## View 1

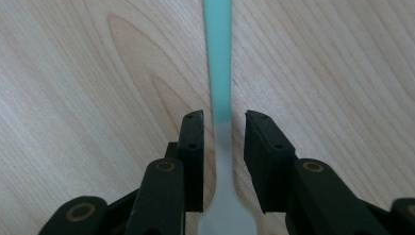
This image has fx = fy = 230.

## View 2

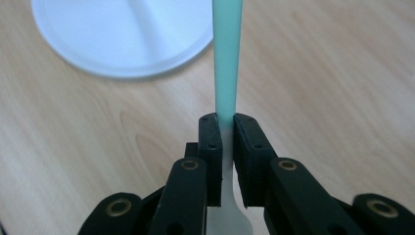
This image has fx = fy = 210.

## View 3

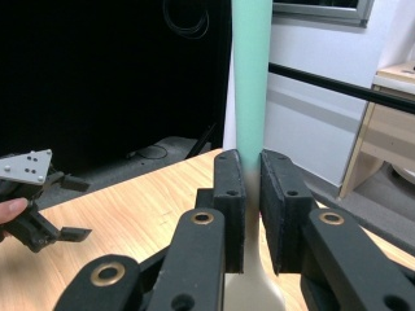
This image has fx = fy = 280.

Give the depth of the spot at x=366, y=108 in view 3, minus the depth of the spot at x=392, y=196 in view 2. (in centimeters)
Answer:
109.6 cm
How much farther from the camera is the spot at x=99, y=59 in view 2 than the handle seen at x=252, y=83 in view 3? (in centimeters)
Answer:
12.9 cm
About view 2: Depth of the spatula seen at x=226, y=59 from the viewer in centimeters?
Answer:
~8.4 cm
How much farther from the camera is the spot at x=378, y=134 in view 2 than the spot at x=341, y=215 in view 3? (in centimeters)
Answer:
15.4 cm
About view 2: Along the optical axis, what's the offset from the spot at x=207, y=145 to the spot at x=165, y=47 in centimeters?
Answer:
~14.3 cm
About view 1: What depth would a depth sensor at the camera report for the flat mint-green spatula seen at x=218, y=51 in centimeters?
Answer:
~12.0 cm
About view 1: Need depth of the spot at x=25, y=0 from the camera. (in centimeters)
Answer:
~11.9 cm
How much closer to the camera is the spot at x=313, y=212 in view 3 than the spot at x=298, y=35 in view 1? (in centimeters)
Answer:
5.4 cm
